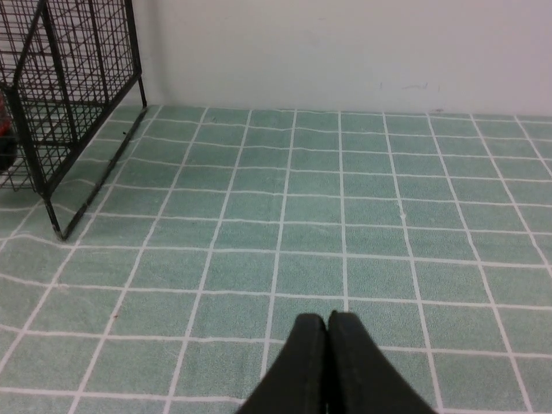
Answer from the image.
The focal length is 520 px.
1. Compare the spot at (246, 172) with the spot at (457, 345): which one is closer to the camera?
spot at (457, 345)
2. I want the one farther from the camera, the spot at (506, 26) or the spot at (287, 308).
spot at (506, 26)
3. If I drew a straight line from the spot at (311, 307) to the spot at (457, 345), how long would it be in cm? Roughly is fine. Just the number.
9
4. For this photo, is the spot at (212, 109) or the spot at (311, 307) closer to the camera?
spot at (311, 307)
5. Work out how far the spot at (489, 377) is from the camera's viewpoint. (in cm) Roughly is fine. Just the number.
10
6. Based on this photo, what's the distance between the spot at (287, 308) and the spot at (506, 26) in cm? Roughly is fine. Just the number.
38
